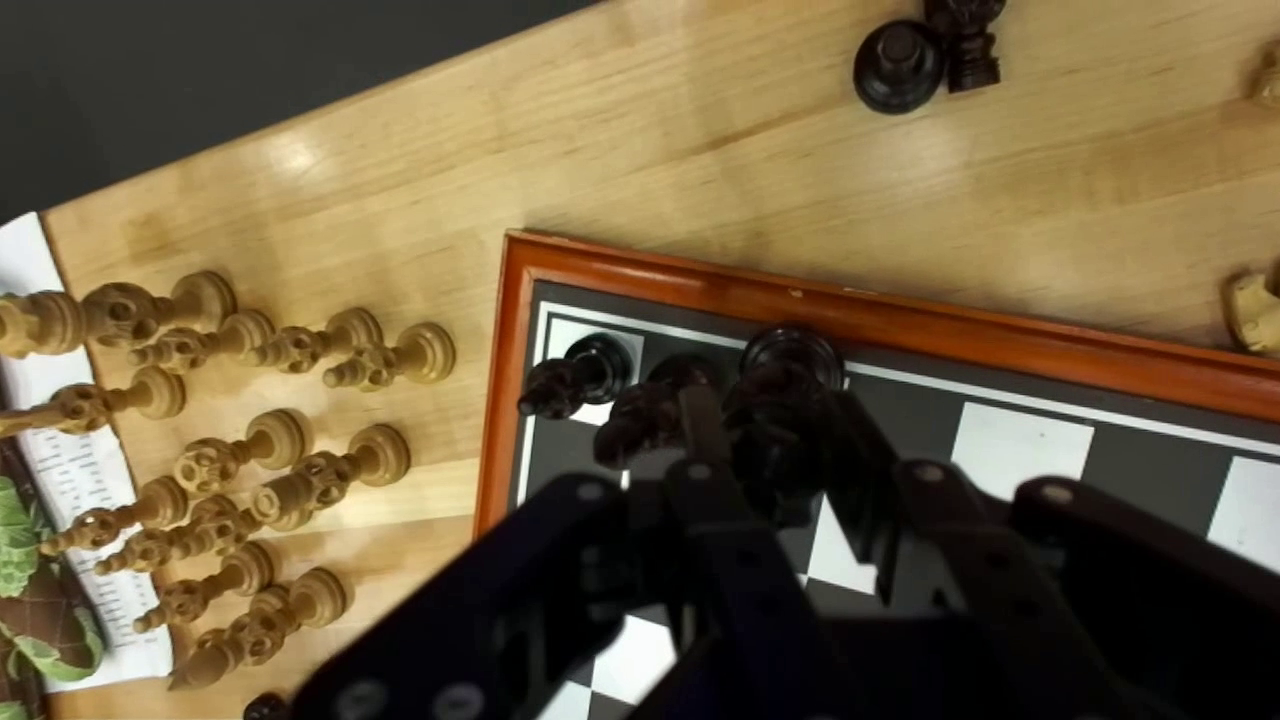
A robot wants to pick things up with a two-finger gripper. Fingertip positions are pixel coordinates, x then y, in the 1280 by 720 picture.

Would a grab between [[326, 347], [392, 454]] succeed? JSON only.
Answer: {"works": false, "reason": "slips"}

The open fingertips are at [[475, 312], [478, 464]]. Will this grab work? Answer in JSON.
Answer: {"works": false, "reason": "misses"}

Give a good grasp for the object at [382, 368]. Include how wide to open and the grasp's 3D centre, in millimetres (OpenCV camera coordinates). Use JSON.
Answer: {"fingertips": [[369, 291], [386, 438]], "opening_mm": 62, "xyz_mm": [-110, 2, 308]}

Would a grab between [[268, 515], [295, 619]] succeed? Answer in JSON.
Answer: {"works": false, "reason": "misses"}

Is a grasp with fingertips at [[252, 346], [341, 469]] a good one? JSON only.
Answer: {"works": false, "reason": "finger_hits_object"}

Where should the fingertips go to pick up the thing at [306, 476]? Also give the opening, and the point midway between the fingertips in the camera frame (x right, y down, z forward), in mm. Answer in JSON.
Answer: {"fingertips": [[308, 424], [335, 534]], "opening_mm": 49, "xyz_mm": [-138, 52, 317]}

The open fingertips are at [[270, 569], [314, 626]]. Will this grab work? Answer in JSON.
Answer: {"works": false, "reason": "misses"}

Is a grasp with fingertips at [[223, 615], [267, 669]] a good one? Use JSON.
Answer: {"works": true}

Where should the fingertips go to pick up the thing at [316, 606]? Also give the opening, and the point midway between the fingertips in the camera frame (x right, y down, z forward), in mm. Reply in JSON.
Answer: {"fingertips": [[225, 604], [271, 681]], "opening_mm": 41, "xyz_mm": [-181, 130, 338]}

